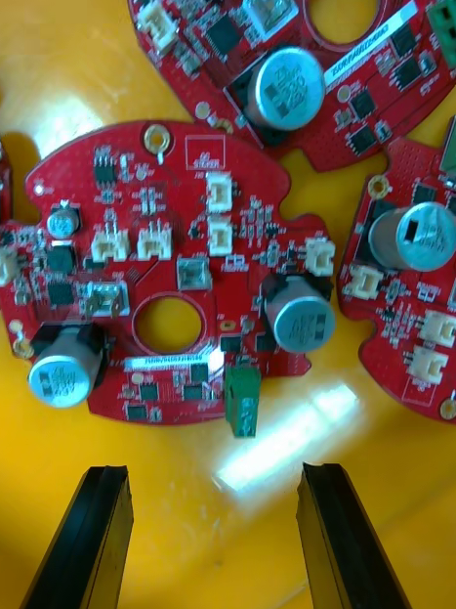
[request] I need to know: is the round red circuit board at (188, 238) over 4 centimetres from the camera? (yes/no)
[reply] yes
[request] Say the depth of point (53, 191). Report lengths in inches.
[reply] Its depth is about 3.6 inches.
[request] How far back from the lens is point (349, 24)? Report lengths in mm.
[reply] I'd say 97 millimetres.
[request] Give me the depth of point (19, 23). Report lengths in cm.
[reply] Point (19, 23) sits about 9.3 centimetres away.
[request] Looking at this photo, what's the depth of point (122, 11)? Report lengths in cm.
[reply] Estimated at 9.4 centimetres.
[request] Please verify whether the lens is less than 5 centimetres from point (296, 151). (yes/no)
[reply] no
